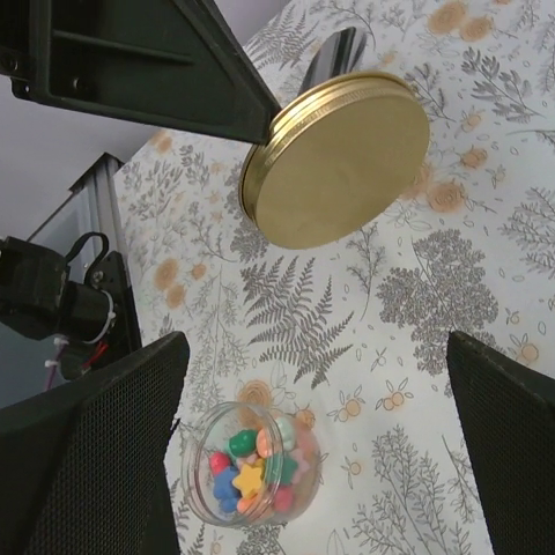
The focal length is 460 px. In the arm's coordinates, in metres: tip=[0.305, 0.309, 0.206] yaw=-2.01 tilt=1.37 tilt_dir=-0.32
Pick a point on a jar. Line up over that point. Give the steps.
Jar: at (288, 474)
Going straight down, the gripper lands at: (471, 424)
Offset right in the picture ≈ -0.119 m
Offset up in the picture ≈ -0.028 m
Picture right, in the arm's axes = (cos(yaw), sin(yaw)) = (cos(-2.01), sin(-2.01)) = (-0.425, -0.905)
Picture up, in the arm's axes = (-sin(yaw), cos(yaw)) = (0.905, -0.425)
Move = offset right × picture right + offset up × picture up = -0.119 × (-0.425, -0.905) + (-0.028) × (0.905, -0.425) = (0.025, 0.120) m
Goal = tip + move = (0.305, 0.309) + (0.025, 0.120) = (0.330, 0.429) m
Length of the move = √(0.025² + 0.120²) = 0.123 m
Already lined up (within 0.02 m)? 0.123 ≥ 0.02, so no
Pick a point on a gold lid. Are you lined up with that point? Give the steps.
Gold lid: at (347, 147)
Going straight down, the gripper lands at: (471, 424)
Offset right in the picture ≈ 0.016 m (measured in the arm's xy plane; from this camera angle, the point appears left of the landing spot)
Offset up in the picture ≈ 0.073 m
Picture right, in the arm's axes = (cos(yaw), sin(yaw)) = (cos(-2.01), sin(-2.01)) = (-0.425, -0.905)
Picture up, in the arm's axes = (-sin(yaw), cos(yaw)) = (0.905, -0.425)
Move = offset right × picture right + offset up × picture up = 0.016 × (-0.425, -0.905) + 0.073 × (0.905, -0.425) = (0.059, -0.046) m
Goal = tip + move = (0.305, 0.309) + (0.059, -0.046) = (0.364, 0.263) m
Length of the move = √(0.059² + (-0.046)²) = 0.075 m
Lined up (within 0.02 m)? 0.075 ≥ 0.02, so no
